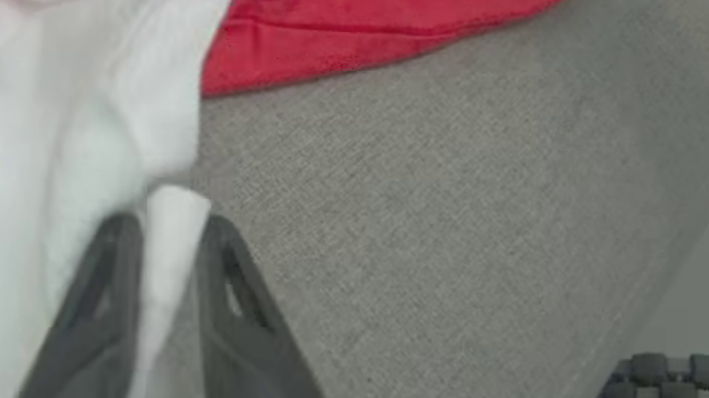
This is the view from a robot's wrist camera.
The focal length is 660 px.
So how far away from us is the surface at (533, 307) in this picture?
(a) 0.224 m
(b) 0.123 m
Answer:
a
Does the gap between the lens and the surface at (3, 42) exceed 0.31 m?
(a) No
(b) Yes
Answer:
a
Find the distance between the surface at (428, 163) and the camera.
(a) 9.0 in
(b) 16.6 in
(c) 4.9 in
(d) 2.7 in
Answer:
a
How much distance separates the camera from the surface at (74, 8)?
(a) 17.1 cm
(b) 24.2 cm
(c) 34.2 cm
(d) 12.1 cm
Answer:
d
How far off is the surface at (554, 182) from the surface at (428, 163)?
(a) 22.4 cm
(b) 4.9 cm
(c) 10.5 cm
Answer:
b
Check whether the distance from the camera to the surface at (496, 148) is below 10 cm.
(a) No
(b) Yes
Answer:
a
